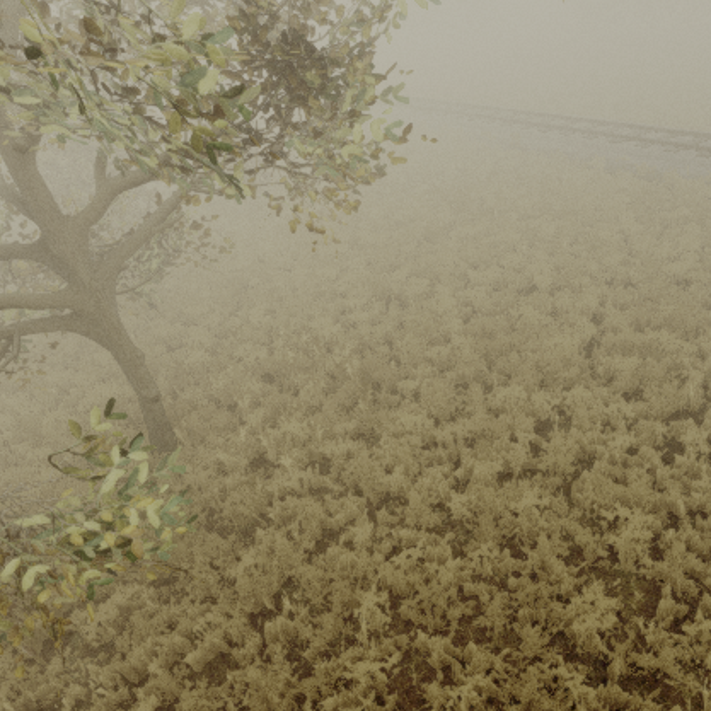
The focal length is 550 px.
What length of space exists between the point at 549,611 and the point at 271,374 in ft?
22.6

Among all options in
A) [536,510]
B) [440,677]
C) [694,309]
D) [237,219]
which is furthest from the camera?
[237,219]

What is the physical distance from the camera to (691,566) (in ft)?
21.2

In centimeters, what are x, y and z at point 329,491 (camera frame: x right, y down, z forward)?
(-37, 219, 891)

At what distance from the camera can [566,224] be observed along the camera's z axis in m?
15.3

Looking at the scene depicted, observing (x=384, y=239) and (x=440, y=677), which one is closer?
(x=440, y=677)

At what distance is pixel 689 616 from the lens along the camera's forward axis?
6147 mm

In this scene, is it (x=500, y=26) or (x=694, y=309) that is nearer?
(x=694, y=309)

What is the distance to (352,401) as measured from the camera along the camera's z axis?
10551 millimetres

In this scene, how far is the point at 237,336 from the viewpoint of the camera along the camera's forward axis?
1234 cm

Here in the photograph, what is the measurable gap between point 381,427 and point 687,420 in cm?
502

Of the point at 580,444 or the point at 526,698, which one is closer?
the point at 526,698

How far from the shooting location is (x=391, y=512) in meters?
8.32

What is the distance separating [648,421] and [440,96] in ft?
106

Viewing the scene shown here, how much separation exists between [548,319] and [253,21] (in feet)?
27.0

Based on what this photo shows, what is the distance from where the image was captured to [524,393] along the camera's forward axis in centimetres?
942

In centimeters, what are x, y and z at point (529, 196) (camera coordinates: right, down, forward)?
(588, -532, 1770)

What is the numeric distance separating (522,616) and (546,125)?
22.4 m

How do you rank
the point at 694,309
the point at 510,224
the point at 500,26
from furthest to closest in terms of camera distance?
the point at 500,26 → the point at 510,224 → the point at 694,309

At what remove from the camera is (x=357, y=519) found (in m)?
7.79

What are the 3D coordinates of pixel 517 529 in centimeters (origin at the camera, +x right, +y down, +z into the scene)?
(223, 237, 725)
